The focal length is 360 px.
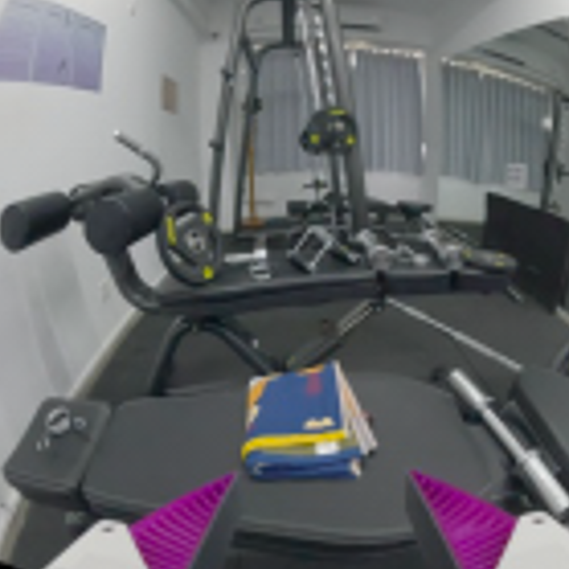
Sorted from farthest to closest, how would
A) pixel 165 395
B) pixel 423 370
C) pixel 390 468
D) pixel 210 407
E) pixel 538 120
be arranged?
pixel 538 120, pixel 423 370, pixel 165 395, pixel 210 407, pixel 390 468

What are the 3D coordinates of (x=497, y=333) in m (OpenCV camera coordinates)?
(1.277, 0.259, 1.877)

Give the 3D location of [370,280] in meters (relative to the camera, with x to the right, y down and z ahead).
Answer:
(0.252, -0.016, 1.043)

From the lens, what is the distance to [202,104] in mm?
3752

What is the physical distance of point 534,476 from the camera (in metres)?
0.427

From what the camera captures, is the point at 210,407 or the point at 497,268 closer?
the point at 210,407

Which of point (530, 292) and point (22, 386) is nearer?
point (22, 386)

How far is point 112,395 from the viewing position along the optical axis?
4.966ft

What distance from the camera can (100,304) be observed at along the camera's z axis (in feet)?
5.828

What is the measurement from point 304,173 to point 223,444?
184.97 inches

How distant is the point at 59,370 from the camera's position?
1326 millimetres

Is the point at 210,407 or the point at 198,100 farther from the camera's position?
the point at 198,100

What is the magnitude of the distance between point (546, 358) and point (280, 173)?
408.7 centimetres

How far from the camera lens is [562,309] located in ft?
7.145

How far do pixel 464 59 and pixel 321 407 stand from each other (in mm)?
5582

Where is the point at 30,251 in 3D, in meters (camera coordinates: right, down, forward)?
(-1.033, -0.181, 1.170)

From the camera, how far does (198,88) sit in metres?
3.582

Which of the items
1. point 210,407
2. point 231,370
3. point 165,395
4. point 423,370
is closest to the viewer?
point 210,407

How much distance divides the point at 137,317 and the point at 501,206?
3.120 meters

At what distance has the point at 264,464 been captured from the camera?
470 mm

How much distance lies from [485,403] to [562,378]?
23.5 cm

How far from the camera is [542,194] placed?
3.900m

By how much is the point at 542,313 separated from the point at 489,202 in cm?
134.8
